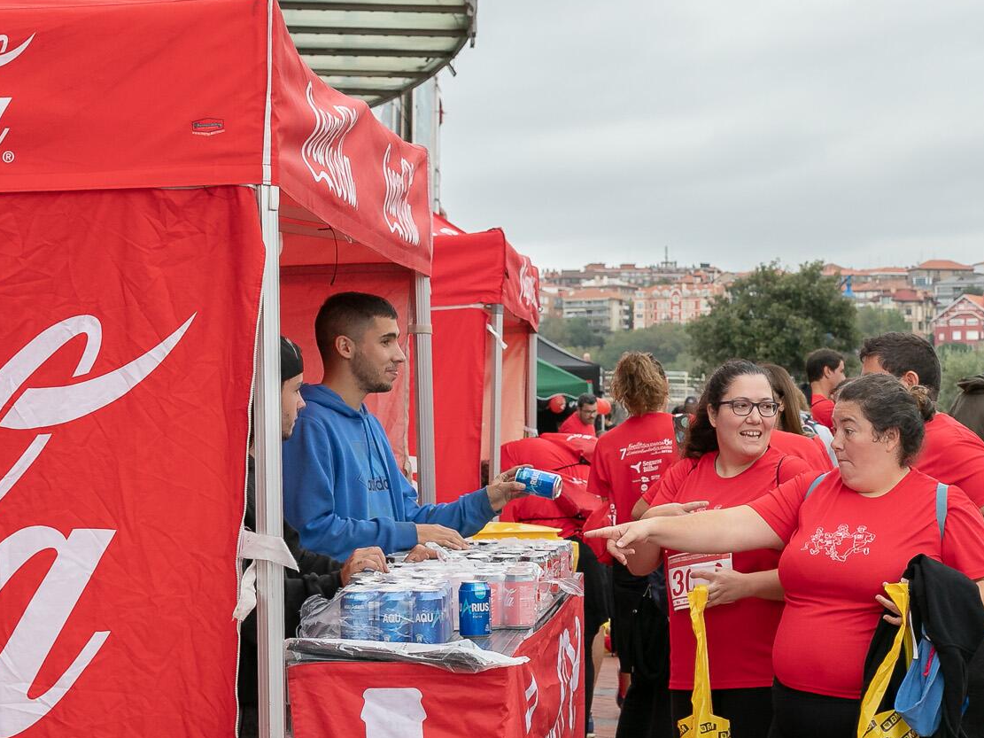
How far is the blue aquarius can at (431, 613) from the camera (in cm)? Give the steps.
Edges: (431, 583), (431, 644)
Actual size ≈ 14.8 cm
Size in the image = 644 − 583 = 61 px
Focal length ≈ 1590 px
Depth = focal length × actual size / size in the image = 1590 × 14.8 / 61 = 385.8 cm
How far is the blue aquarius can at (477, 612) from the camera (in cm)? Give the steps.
Edges: (474, 580), (474, 637)
Actual size ≈ 14.3 cm
Size in the image = 637 − 580 = 57 px
Depth = focal length × actual size / size in the image = 1590 × 14.3 / 57 = 398.9 cm
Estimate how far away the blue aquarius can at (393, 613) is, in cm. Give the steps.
Edges: (397, 584), (394, 642)
Actual size ≈ 14.1 cm
Size in the image = √((397 − 394)² + (642 − 584)²) = 58 px
Depth = focal length × actual size / size in the image = 1590 × 14.1 / 58 = 386.5 cm
